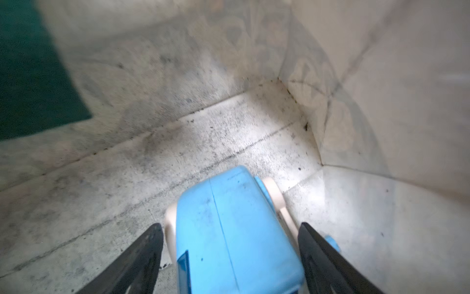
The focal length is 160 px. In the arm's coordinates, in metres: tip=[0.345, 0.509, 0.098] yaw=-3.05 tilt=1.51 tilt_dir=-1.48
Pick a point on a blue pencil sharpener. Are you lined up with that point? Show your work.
Blue pencil sharpener: pixel (234, 229)
Going straight down, the gripper lands at: (232, 238)
Offset right in the picture ≈ 0.001 m
Offset up in the picture ≈ 0.001 m
Picture right, in the arm's axes = (cos(yaw), sin(yaw)) = (cos(-3.05), sin(-3.05)) = (-0.996, -0.091)
Picture up, in the arm's axes = (-sin(yaw), cos(yaw)) = (0.091, -0.996)
Move = offset right × picture right + offset up × picture up = 0.001 × (-0.996, -0.091) + 0.001 × (0.091, -0.996) = (-0.001, -0.001) m
Goal = tip + move = (0.345, 0.509) + (-0.001, -0.001) = (0.344, 0.508) m
Length of the move = √((-0.001)² + (-0.001)²) = 0.001 m
Lined up (within 0.02 m)? 0.001 < 0.02, so yes
